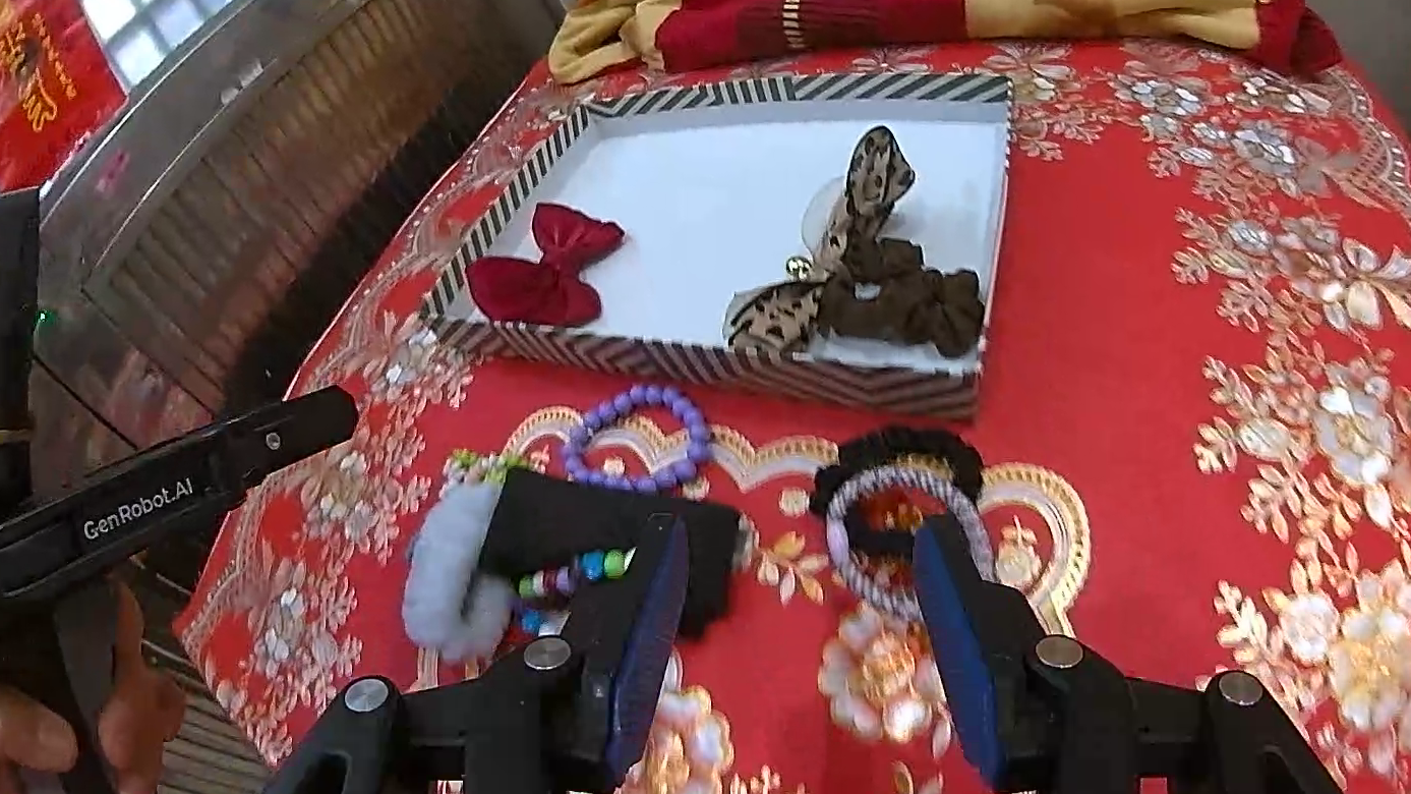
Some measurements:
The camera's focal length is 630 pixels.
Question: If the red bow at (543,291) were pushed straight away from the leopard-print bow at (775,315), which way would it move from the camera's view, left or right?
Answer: left

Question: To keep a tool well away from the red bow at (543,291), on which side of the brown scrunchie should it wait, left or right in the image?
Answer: right

